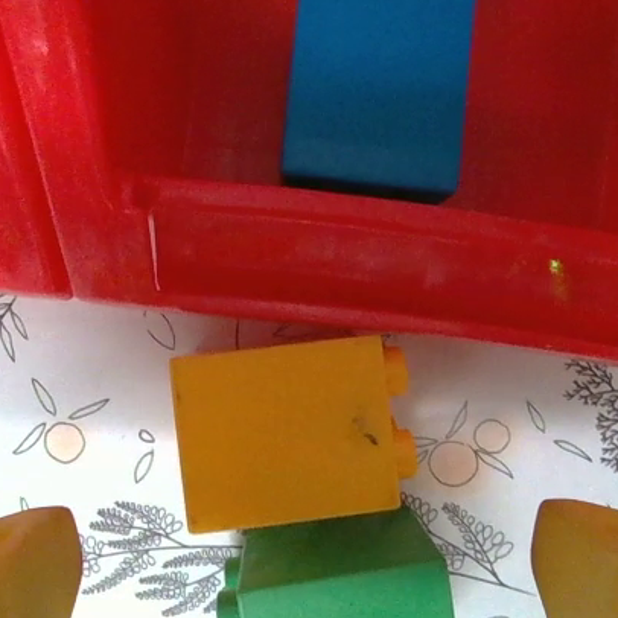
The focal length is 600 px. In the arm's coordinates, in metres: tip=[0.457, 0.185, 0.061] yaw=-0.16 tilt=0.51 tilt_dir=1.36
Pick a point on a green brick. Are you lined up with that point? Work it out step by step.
Green brick: pixel (335, 611)
Spot straight below the gripper: (304, 512)
Error right in the image ≈ 0.006 m
Error up in the image ≈ -0.017 m
Image right, in the arm's axes = (cos(yaw), sin(yaw)) = (cos(-0.16), sin(-0.16)) = (0.987, -0.159)
Image up, in the arm's axes = (-sin(yaw), cos(yaw)) = (0.159, 0.987)
Move = error right × image right + error up × image up = 0.006 × (0.987, -0.159) + (-0.017) × (0.159, 0.987) = (0.003, -0.018) m
New position = tip + move = (0.457, 0.185) + (0.003, -0.018) = (0.460, 0.167) m
Length of the move = √(0.003² + (-0.018)²) = 0.018 m
Lined up (within 0.02 m)? 0.018 < 0.02, so yes
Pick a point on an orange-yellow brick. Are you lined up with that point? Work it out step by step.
Orange-yellow brick: pixel (288, 430)
Spot straight below the gripper: (304, 512)
Error right in the image ≈ -0.002 m
Error up in the image ≈ 0.015 m
Image right, in the arm's axes = (cos(yaw), sin(yaw)) = (cos(-0.16), sin(-0.16)) = (0.987, -0.159)
Image up, in the arm's axes = (-sin(yaw), cos(yaw)) = (0.159, 0.987)
Move = error right × image right + error up × image up = -0.002 × (0.987, -0.159) + 0.015 × (0.159, 0.987) = (0.000, 0.015) m
New position = tip + move = (0.457, 0.185) + (0.000, 0.015) = (0.457, 0.200) m
Length of the move = √(0.000² + 0.015²) = 0.015 m
Lined up (within 0.02 m)? 0.015 < 0.02, so yes
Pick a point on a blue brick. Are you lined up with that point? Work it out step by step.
Blue brick: pixel (379, 79)
Spot straight below the gripper: (304, 512)
Error right in the image ≈ 0.015 m
Error up in the image ≈ 0.076 m
Image right, in the arm's axes = (cos(yaw), sin(yaw)) = (cos(-0.16), sin(-0.16)) = (0.987, -0.159)
Image up, in the arm's axes = (-sin(yaw), cos(yaw)) = (0.159, 0.987)
Move = error right × image right + error up × image up = 0.015 × (0.987, -0.159) + 0.076 × (0.159, 0.987) = (0.027, 0.073) m
New position = tip + move = (0.457, 0.185) + (0.027, 0.073) = (0.484, 0.258) m
Length of the move = √(0.027² + 0.073²) = 0.078 m
Lined up (within 0.02 m)? 0.078 ≥ 0.02, so no
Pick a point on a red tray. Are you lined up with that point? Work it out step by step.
Red tray: pixel (417, 270)
Spot straight below the gripper: (304, 512)
Error right in the image ≈ 0.020 m
Error up in the image ≈ 0.042 m
Image right, in the arm's axes = (cos(yaw), sin(yaw)) = (cos(-0.16), sin(-0.16)) = (0.987, -0.159)
Image up, in the arm's axes = (-sin(yaw), cos(yaw)) = (0.159, 0.987)
Move = error right × image right + error up × image up = 0.020 × (0.987, -0.159) + 0.042 × (0.159, 0.987) = (0.026, 0.038) m
New position = tip + move = (0.457, 0.185) + (0.026, 0.038) = (0.483, 0.223) m
Length of the move = √(0.026² + 0.038²) = 0.046 m
Lined up (within 0.02 m)? 0.046 ≥ 0.02, so no
